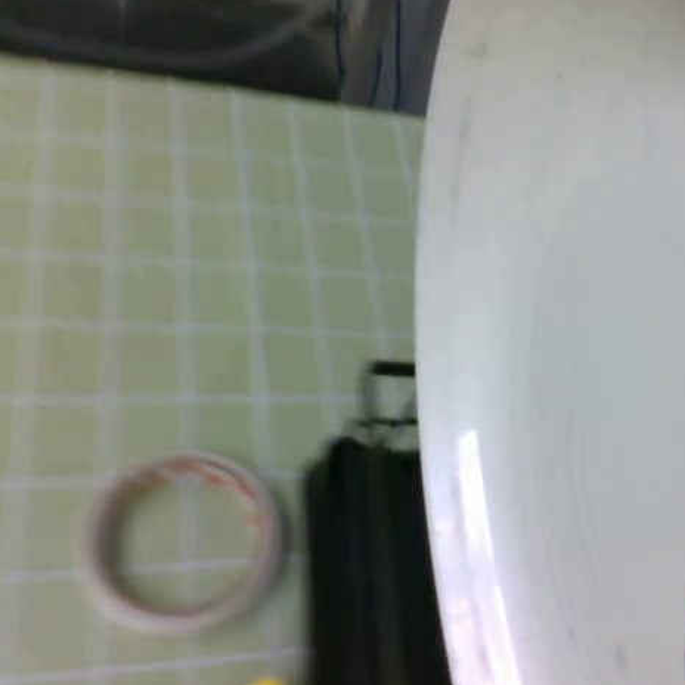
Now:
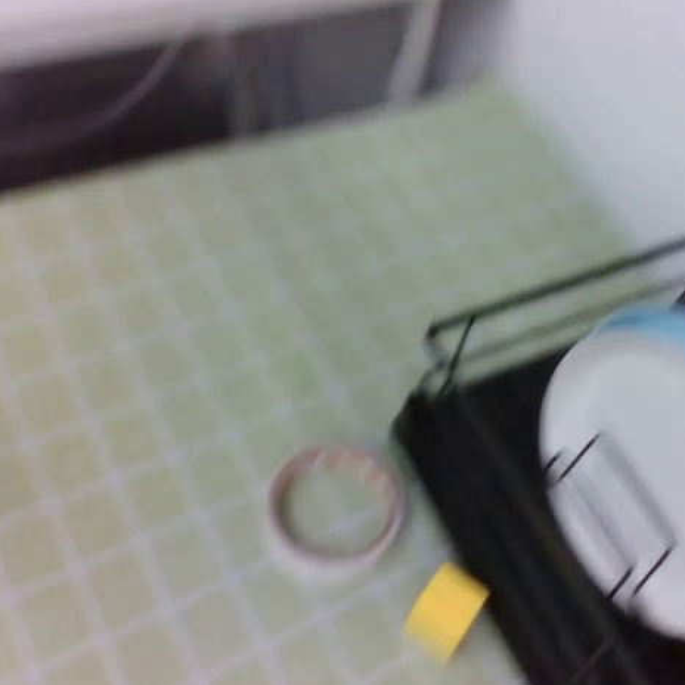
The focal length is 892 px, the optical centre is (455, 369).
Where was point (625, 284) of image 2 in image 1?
hidden
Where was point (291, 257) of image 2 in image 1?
[287, 228]
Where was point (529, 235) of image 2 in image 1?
hidden
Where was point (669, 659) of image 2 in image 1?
out of view
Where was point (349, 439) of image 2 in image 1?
[248, 463]
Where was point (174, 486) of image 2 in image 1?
[4, 437]
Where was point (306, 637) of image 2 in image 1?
out of view
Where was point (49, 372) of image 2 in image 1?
out of view
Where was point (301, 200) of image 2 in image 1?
[332, 171]
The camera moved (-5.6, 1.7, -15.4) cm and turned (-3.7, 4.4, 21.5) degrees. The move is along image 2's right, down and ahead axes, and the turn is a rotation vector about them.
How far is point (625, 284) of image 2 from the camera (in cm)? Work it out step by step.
Same point in image 1: hidden, so can't triangulate
Estimated depth ≈ 80.0 cm
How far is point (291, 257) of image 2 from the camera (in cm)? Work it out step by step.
Same point in image 1: (287, 228)
Lens distortion: small
Without the rotation = (287, 228) rotated by (3.7, -4.4, -21.5) degrees = (162, 253)
Parallax in x = 162 - 291 = -129 px
Pixels from centre = 162 - 455 = -293 px
Depth = (focal length * move right - pixels from centre * move ahead) / parallax = (892 * (-5.6) - (-293) * (-15.4)) / (-129) = (-4995.2 - 4512.2) / (-129) = -9507.4 / (-129) = 73.7 cm
